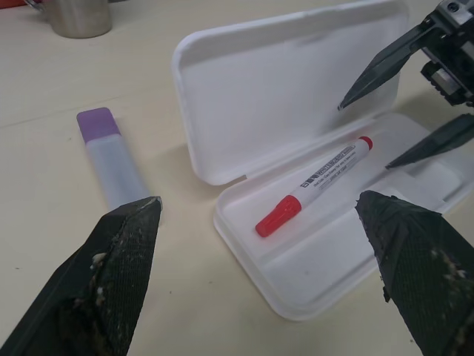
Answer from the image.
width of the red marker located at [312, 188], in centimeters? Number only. 1.4
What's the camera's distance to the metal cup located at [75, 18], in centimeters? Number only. 34.4
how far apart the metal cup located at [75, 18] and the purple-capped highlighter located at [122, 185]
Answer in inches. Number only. 10.4
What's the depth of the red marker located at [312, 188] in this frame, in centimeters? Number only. 21.3
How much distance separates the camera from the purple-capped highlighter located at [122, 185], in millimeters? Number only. 203
